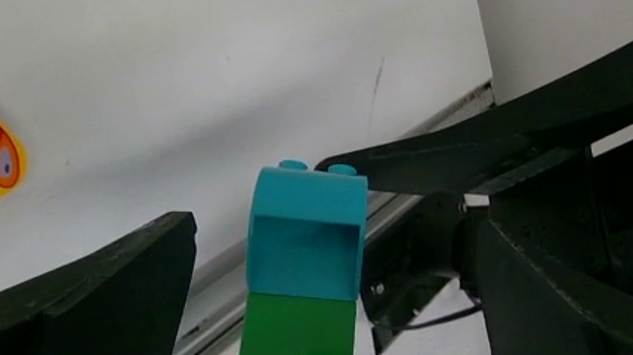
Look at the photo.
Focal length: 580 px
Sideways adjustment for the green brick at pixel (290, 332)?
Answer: left by 1.2 centimeters
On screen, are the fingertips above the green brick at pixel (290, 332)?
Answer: yes
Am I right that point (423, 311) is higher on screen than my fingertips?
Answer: no
